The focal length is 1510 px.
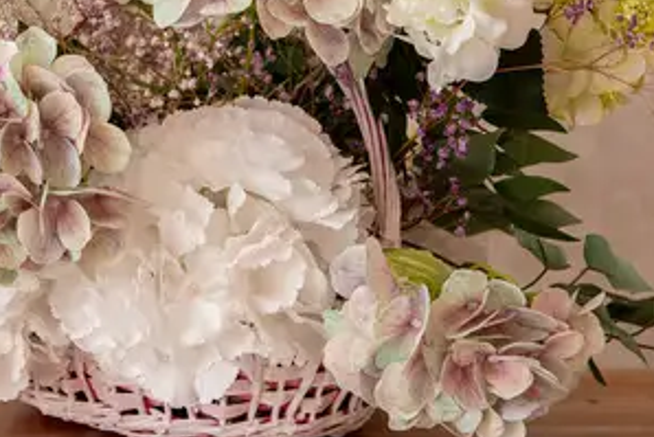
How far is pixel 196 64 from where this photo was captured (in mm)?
1078

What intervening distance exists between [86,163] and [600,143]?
0.93 m

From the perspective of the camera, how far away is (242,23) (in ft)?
3.60

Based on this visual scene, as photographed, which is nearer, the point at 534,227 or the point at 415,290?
the point at 415,290

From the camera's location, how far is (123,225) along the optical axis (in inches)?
39.4

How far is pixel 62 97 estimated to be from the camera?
96 cm

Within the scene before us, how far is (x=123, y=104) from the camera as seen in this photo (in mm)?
1081

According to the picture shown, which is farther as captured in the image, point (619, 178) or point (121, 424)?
point (619, 178)

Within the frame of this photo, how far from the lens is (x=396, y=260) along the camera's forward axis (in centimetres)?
103

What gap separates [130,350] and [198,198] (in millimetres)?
118

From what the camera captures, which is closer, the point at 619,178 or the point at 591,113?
the point at 591,113

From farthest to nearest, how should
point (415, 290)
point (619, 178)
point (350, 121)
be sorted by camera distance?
1. point (619, 178)
2. point (350, 121)
3. point (415, 290)

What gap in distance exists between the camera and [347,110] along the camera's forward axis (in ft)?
3.75

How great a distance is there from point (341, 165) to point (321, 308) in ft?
0.34

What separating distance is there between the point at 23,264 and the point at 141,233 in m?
0.08

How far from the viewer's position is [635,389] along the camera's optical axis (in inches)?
56.7

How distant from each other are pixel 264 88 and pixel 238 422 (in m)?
0.24

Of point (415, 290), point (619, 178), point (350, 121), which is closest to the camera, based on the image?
point (415, 290)

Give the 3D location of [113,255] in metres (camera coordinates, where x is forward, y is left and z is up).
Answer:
(1.00, 0.14, -0.03)

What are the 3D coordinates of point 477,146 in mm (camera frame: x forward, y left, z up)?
(1129, -111, 54)

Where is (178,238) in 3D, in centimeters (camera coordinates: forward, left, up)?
(101, 10, -1)

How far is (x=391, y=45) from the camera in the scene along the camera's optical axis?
1073 mm

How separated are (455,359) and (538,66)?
0.26 m
